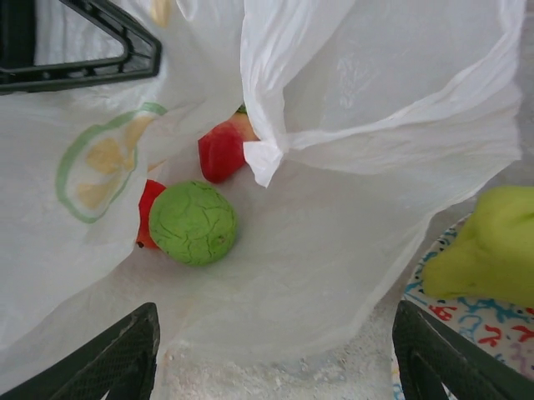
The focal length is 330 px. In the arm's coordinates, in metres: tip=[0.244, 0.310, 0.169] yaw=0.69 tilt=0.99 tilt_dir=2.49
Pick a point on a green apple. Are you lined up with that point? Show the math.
Green apple: pixel (193, 223)
Spot straight below the gripper: (352, 353)
Offset right in the image: about -0.098 m
Offset up in the image: about 0.086 m
Image right, in the arm's axes = (cos(yaw), sin(yaw)) = (cos(0.69), sin(0.69)) = (0.771, 0.637)
Image up, in the arm's axes = (-sin(yaw), cos(yaw)) = (-0.637, 0.771)
Move = offset right * image right + offset up * image up = -0.098 * (0.771, 0.637) + 0.086 * (-0.637, 0.771) = (-0.130, 0.004) m
Target = tip + move = (0.244, 0.310) + (-0.130, 0.004) = (0.114, 0.314) m
Distance to move = sqrt((-0.130)^2 + 0.004^2) = 0.130 m
Lined up (within 0.02 m)? 0.130 >= 0.02, so no
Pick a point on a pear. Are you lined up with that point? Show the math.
Pear: pixel (492, 242)
Spot straight below the gripper: (352, 353)
Offset right in the image: about 0.086 m
Offset up in the image: about 0.046 m
Image right, in the arm's axes = (cos(yaw), sin(yaw)) = (cos(0.69), sin(0.69)) = (0.771, 0.637)
Image up, in the arm's axes = (-sin(yaw), cos(yaw)) = (-0.637, 0.771)
Move = offset right * image right + offset up * image up = 0.086 * (0.771, 0.637) + 0.046 * (-0.637, 0.771) = (0.037, 0.090) m
Target = tip + move = (0.244, 0.310) + (0.037, 0.090) = (0.281, 0.400) m
Distance to move = sqrt(0.037^2 + 0.090^2) = 0.097 m
Lined up (within 0.02 m)? 0.097 >= 0.02, so no
